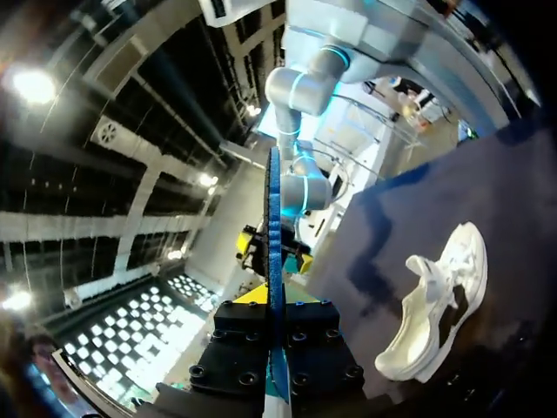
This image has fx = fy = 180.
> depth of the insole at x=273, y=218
About 0.09 m
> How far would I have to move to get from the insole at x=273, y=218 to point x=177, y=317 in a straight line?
About 7.66 m
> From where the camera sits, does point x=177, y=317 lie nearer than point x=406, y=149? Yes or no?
No
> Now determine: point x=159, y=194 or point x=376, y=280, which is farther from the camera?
Point x=159, y=194
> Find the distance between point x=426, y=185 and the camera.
About 0.42 m
